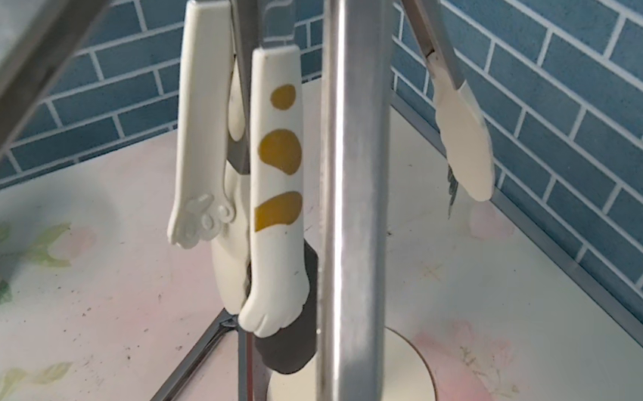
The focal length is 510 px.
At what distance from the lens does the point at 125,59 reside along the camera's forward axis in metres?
0.641

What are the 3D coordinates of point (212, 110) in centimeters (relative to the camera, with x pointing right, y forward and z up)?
(-3.8, 18.8, 2.9)

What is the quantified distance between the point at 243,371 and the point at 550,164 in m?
0.369

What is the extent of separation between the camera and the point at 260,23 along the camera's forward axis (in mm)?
156

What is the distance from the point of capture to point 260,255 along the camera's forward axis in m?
0.184

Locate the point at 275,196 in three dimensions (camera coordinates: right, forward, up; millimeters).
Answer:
(-15, 174, 0)

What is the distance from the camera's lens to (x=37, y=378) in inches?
17.34

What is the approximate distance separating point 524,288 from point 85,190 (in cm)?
48.7

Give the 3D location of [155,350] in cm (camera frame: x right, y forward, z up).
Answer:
(-14.8, 45.7, -12.9)

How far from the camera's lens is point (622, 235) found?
19.00 inches

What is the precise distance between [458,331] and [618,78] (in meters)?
0.249

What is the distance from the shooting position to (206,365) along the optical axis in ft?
1.464

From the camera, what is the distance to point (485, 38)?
22.01 inches

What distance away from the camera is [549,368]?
441 mm

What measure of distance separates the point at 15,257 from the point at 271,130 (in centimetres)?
47.5

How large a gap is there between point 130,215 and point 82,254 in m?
0.062

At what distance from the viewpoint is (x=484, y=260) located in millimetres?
523

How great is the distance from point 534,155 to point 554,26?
127mm
